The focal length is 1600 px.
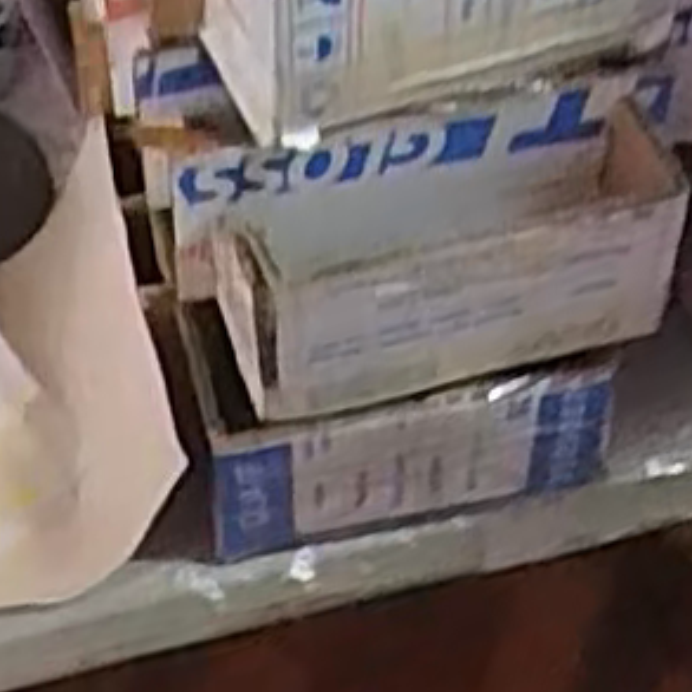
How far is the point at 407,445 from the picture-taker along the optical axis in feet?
1.97

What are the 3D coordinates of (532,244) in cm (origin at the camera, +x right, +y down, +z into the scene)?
(6.2, -3.4, 53.5)

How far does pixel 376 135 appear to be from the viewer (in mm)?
560

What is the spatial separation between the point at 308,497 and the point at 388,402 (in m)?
0.06

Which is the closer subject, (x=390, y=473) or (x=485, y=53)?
(x=485, y=53)

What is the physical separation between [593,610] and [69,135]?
2.637ft

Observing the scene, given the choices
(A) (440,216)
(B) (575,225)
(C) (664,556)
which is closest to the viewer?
(B) (575,225)

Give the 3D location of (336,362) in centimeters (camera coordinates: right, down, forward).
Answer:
(-0.3, 0.6, 55.9)

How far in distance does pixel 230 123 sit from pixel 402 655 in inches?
36.78

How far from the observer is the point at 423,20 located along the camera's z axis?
0.52 metres

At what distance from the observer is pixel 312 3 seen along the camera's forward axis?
496mm

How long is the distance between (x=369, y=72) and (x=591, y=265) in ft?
0.33

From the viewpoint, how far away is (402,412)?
1.917ft

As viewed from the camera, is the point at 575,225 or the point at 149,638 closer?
the point at 575,225

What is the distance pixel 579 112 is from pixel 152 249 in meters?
0.18

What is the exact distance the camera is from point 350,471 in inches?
23.83

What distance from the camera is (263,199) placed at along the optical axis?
22.54 inches

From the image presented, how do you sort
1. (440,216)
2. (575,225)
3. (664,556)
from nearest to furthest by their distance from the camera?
1. (575,225)
2. (440,216)
3. (664,556)

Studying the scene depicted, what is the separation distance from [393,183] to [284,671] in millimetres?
978

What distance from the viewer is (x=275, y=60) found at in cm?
52.2

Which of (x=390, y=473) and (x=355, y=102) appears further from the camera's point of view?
(x=390, y=473)

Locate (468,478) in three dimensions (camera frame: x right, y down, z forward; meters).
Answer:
(0.048, 0.052, 0.627)

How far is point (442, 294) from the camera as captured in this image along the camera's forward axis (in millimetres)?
541
